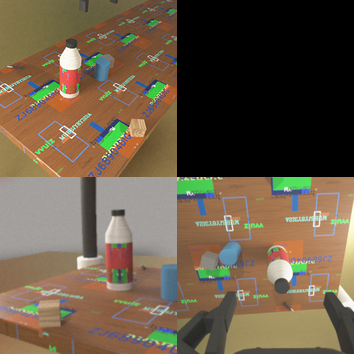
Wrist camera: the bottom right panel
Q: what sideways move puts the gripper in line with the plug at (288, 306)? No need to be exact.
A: Should be 5 centimeters right.
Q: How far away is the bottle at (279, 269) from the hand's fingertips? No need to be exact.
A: 15 centimeters from the fingertips.
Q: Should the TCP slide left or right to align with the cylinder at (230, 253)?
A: Easy: left.
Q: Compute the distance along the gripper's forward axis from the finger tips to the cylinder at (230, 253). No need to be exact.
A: Roughly 21 centimeters.
